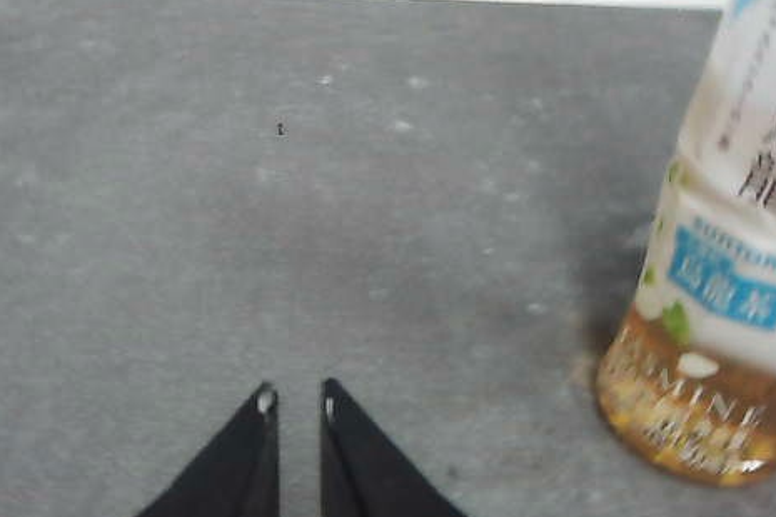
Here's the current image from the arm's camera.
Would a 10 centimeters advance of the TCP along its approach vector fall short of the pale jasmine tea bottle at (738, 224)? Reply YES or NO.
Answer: NO
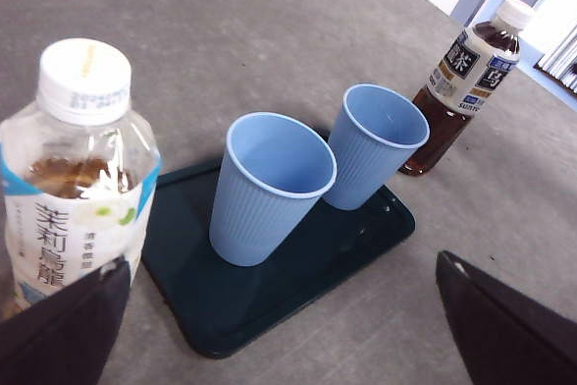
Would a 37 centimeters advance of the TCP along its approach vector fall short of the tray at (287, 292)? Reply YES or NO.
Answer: NO
